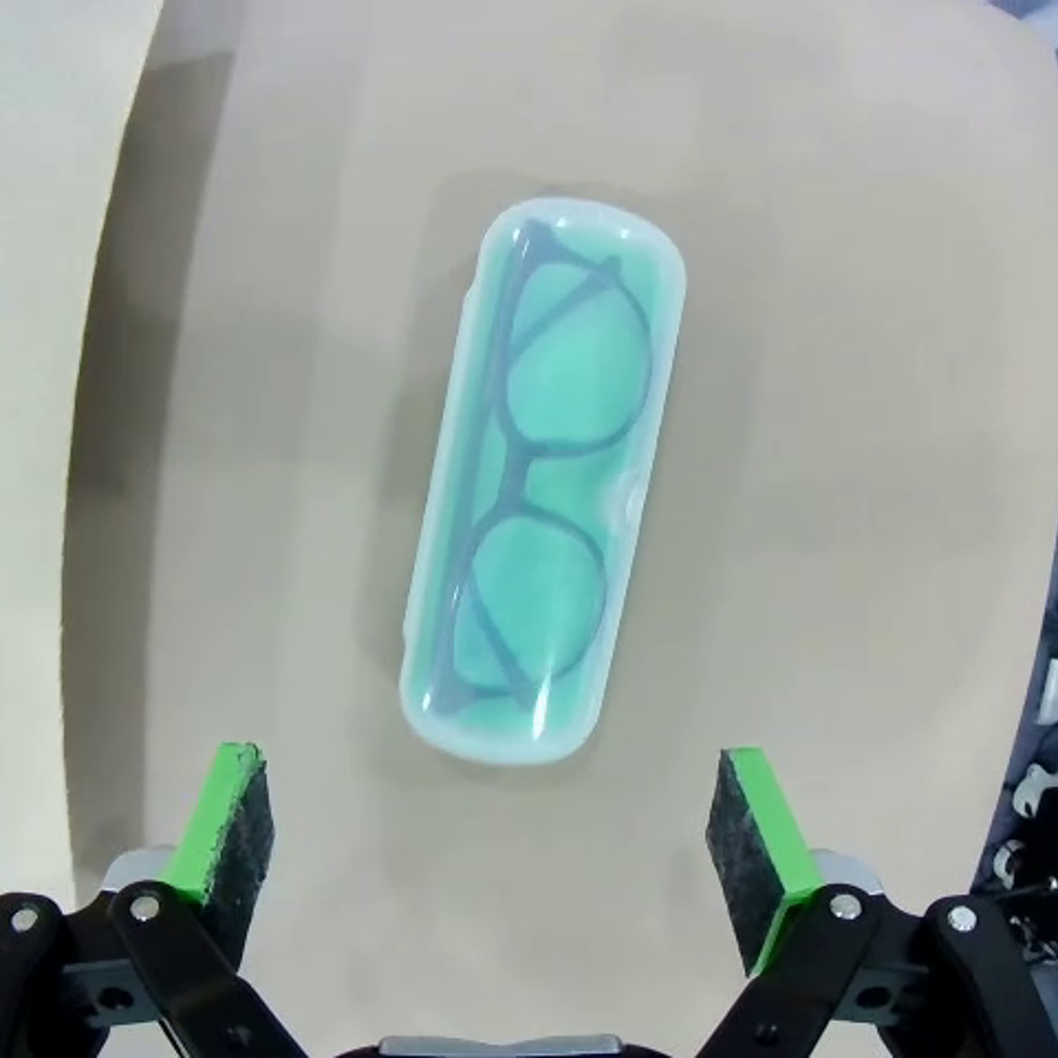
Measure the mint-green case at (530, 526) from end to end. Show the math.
Actual size ≈ 16.8 cm
Edge pixels: (484, 761), (594, 203)
Apparent size = √((594 − 484)² + (761 − 203)²) = 569 px
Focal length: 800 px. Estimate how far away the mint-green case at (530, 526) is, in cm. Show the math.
Depth = focal length × actual size / apparent size = 800 × 16.8 / 569 = 23.6 cm
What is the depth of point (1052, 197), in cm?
24.3
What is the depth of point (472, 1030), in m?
0.284
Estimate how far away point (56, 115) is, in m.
0.164
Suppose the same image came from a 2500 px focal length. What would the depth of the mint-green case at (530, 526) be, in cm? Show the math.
Depth = focal length × actual size / apparent size = 2500 × 16.8 / 569 = 73.8 cm
